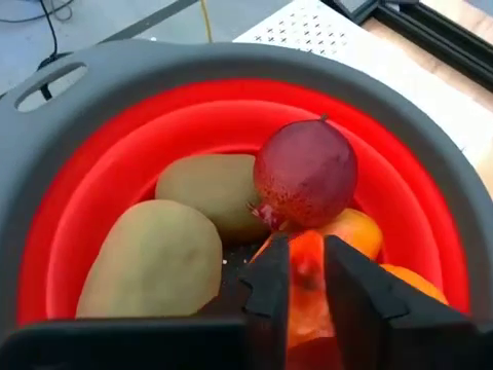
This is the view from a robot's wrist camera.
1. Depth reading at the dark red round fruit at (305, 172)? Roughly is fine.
approximately 0.13 metres
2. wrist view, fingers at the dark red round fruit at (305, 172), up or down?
up
